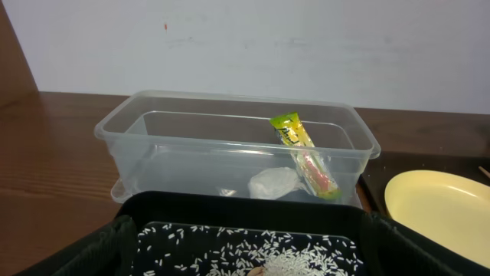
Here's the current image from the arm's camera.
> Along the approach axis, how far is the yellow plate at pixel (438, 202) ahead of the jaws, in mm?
Roughly 191 millimetres ahead of the tips.
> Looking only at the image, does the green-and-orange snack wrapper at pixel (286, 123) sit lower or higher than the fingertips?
In the image, the green-and-orange snack wrapper at pixel (286, 123) appears higher than the fingertips.
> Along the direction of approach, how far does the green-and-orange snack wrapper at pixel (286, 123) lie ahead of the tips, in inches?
About 9.8 inches.
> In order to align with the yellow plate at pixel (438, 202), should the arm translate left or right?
I'd say right.
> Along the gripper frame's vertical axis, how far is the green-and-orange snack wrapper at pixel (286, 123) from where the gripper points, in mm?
It's 60 millimetres down in the gripper's frame.
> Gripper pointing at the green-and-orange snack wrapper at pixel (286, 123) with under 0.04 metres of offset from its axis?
No.
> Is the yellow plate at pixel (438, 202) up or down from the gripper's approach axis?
Move down.
